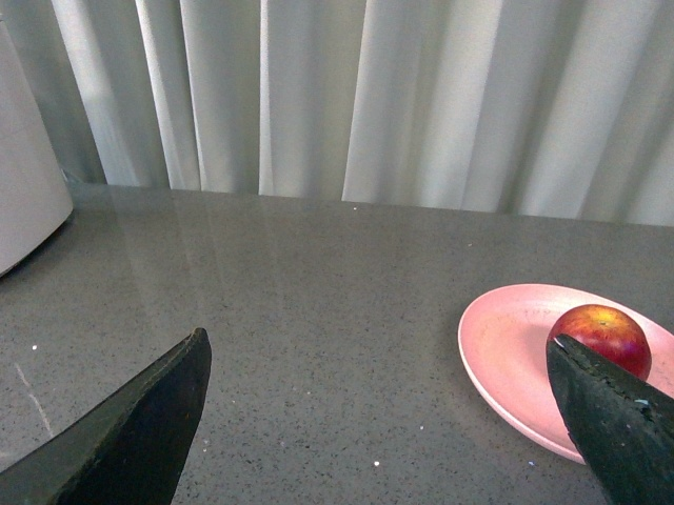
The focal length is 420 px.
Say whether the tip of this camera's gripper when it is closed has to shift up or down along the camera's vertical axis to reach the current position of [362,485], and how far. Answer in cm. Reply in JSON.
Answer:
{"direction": "down", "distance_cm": 14.8}

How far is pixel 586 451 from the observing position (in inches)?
3.40

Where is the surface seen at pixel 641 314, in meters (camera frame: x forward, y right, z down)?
(0.482, 0.354, 0.064)

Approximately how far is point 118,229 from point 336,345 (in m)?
0.429

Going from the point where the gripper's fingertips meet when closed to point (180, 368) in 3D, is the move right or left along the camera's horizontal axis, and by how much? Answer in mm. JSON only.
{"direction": "left", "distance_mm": 40}

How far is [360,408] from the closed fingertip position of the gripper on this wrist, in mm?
291

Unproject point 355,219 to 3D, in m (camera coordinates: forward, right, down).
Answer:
(0.694, 0.032, -0.065)

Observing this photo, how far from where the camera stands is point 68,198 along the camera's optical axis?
2.207ft

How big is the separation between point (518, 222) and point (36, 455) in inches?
28.20

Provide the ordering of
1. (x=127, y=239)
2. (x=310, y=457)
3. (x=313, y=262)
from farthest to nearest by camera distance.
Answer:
(x=127, y=239), (x=313, y=262), (x=310, y=457)

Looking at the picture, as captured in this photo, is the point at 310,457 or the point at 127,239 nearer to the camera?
the point at 310,457

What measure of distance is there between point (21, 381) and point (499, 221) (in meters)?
0.663

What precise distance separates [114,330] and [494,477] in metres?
0.398

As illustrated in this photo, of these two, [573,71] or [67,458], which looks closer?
[67,458]

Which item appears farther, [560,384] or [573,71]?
[573,71]

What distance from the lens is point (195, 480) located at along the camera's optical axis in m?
0.313

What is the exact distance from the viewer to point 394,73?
620 mm

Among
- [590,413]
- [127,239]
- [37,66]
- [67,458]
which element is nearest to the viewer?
[67,458]

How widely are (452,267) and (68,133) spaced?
0.732 metres

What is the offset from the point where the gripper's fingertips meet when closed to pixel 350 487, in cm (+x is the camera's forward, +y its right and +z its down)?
(20.8, 0.2, 14.9)

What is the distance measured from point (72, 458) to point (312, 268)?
0.502m

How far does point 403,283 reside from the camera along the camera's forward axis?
0.534 m

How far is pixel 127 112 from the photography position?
0.720 metres

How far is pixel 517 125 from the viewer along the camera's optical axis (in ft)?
2.068

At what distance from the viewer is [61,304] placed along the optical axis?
0.496 metres

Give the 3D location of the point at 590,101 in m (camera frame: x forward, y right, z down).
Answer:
(0.591, 0.361, -0.223)

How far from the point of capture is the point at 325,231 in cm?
65.3
